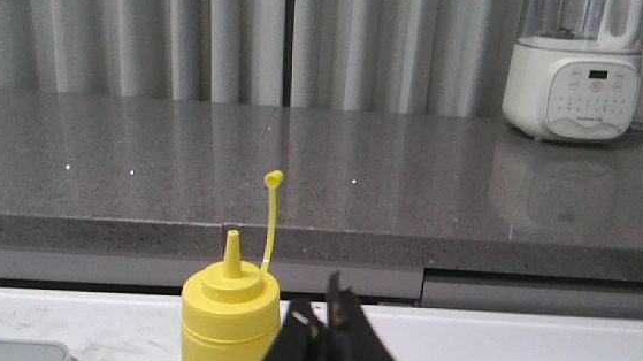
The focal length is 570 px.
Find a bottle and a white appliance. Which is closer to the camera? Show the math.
Bottle: pixel (229, 298), depth ≈ 34.2 cm
White appliance: pixel (576, 56), depth ≈ 92.1 cm
Depths: 34.2 < 92.1
Closer: bottle
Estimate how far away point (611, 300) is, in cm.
64.8
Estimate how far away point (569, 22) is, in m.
0.939
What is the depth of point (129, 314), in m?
0.607
